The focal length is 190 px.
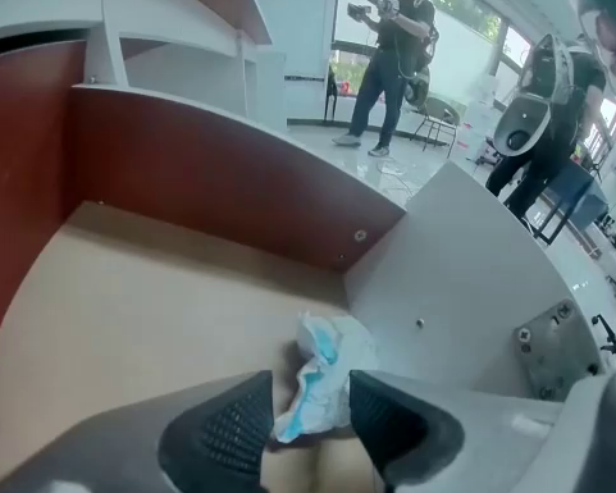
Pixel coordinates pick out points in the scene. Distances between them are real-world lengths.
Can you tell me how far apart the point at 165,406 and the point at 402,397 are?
3.65 inches

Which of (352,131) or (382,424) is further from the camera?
(352,131)

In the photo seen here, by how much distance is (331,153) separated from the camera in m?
1.588

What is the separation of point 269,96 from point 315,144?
0.734 meters

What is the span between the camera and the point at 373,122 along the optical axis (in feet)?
7.531

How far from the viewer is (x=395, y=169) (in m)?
1.476

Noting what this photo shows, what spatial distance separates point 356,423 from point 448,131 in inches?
121.55

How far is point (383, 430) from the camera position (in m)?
0.059

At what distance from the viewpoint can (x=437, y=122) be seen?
191.3 centimetres

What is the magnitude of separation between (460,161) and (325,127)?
5.916ft

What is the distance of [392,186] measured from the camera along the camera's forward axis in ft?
4.082

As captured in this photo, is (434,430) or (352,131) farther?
(352,131)

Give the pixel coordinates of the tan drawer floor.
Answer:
(153, 318)

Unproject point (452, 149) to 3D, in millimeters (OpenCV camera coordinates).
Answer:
(2007, -1435, 2277)

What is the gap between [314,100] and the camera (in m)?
2.122

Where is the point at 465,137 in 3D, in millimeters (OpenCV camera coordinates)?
(2107, -1556, 2091)

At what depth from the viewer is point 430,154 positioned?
6.725 feet
